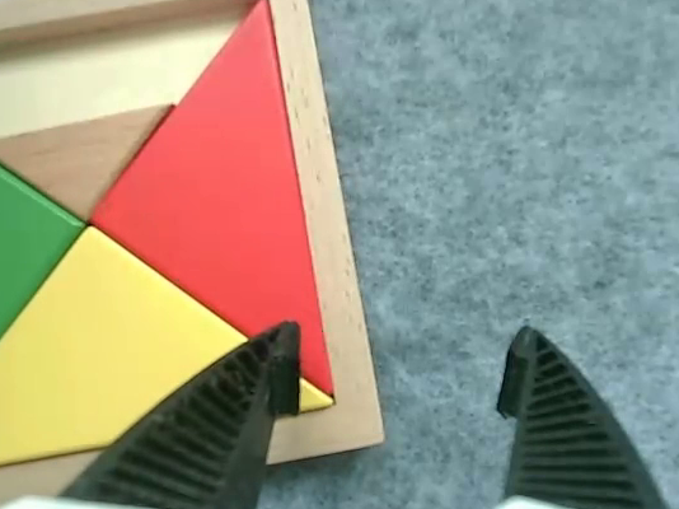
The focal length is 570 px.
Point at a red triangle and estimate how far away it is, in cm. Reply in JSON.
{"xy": [204, 205], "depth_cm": 13.4}
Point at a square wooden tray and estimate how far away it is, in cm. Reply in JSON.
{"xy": [43, 42], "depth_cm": 14.8}
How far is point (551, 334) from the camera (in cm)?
13.9
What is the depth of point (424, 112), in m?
0.148
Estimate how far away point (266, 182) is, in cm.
13.5
